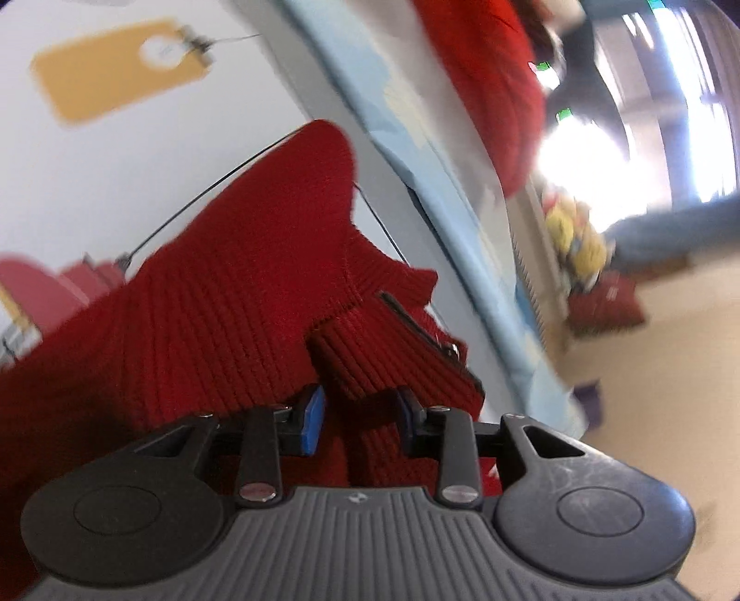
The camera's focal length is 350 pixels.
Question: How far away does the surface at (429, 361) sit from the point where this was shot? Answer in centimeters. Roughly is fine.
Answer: 16cm

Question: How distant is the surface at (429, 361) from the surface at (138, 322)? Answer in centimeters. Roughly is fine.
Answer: 13cm

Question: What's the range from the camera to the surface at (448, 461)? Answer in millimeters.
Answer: 72mm

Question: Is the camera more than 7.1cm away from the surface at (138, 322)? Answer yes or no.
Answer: yes

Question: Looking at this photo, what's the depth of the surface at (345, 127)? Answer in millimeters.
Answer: 306mm

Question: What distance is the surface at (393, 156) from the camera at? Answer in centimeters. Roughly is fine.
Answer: 36cm

